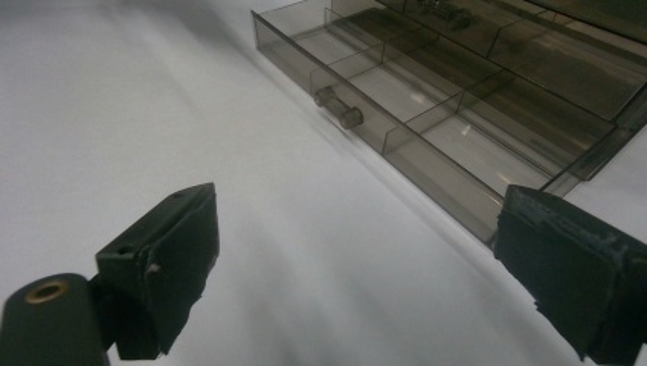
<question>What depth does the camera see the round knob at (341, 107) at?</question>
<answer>19.5 cm</answer>
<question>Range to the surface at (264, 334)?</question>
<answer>12.7 cm</answer>
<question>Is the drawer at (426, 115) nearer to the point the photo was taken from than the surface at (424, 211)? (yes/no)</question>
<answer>no</answer>
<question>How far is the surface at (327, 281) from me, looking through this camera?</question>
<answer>14.1 cm</answer>
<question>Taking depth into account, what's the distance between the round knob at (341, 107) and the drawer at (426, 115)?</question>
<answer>5.6 cm</answer>
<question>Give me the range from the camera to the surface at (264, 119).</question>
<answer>20.9 cm</answer>
